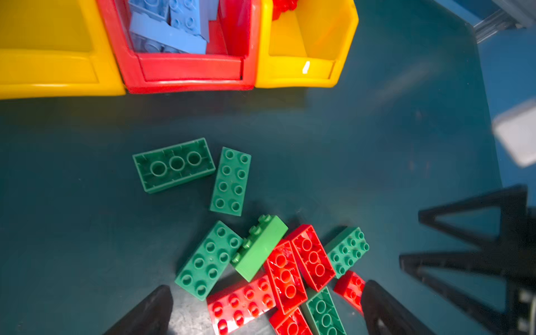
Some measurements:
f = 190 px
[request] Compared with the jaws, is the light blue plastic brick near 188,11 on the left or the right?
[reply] left
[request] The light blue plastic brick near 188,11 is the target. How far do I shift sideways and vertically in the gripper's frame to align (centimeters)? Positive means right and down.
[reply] [-7.0, -14.1]
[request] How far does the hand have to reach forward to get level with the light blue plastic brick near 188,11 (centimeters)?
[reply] 16.5
